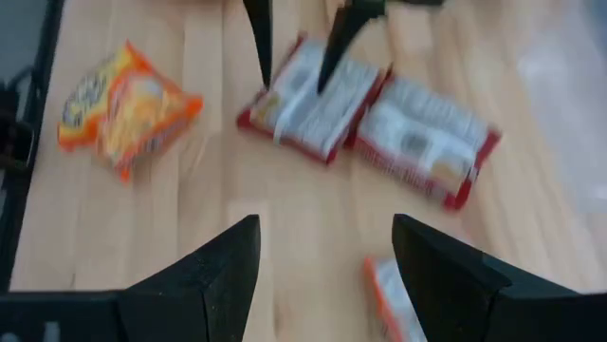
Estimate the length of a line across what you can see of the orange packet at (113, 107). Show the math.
True size ≈ 10.6 cm
Opposite edges: (79, 81), (164, 148)
Size in the image = √((164 - 79)² + (148 - 81)²) = 108 px
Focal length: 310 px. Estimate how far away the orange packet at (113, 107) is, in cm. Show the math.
Depth = focal length · true size / size in the image = 310 · 10.6 / 108 = 30.4 cm
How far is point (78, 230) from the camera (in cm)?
29.9
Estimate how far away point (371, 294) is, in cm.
29.9
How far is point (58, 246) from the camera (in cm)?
29.2
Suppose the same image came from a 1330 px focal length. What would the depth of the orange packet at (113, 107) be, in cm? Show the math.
Depth = focal length · true size / size in the image = 1330 · 10.6 / 108 = 130.5 cm
